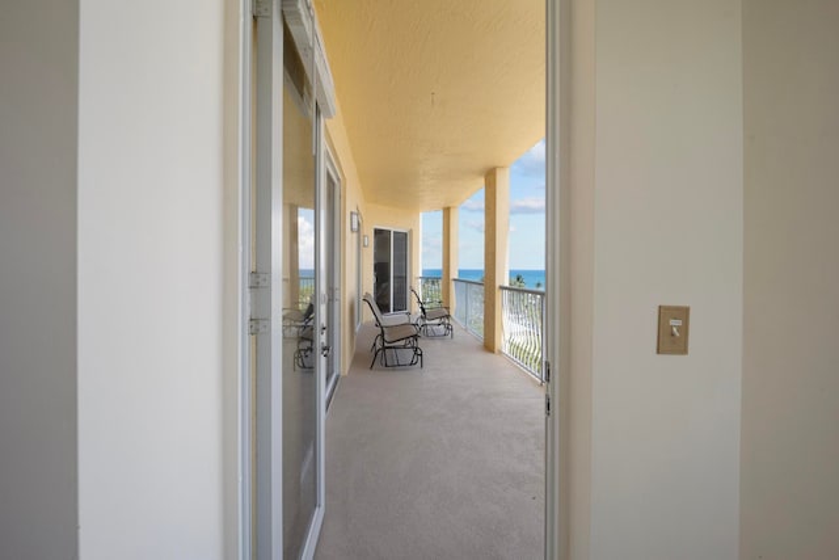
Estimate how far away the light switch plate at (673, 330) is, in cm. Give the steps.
Edge pixels: (674, 305), (672, 355)
Actual size ≈ 12.2 cm
Size in pixels = sqrt((674 - 672)^2 + (355 - 305)^2) = 50 px
Focal length ≈ 340 px
Distance = focal length * actual size / size in pixels = 340 * 12.2 / 50 = 83.0 cm
